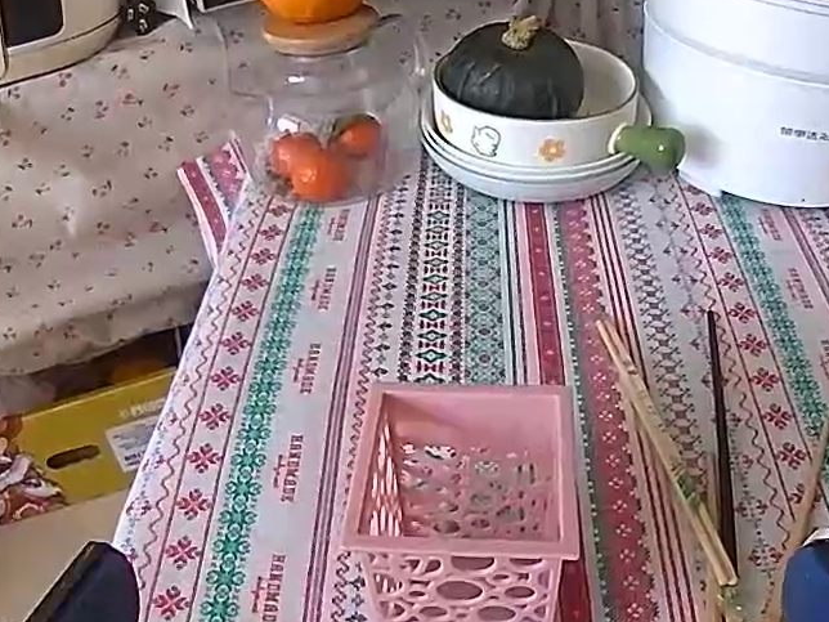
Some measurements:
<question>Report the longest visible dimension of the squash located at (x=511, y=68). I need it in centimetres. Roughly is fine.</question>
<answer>11cm</answer>
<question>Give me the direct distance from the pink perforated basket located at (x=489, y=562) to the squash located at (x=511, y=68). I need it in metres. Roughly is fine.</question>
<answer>0.37m</answer>
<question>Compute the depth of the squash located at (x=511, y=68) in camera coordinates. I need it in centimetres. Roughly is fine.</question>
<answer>53cm</answer>
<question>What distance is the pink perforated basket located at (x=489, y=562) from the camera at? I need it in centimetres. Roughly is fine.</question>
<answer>26cm</answer>
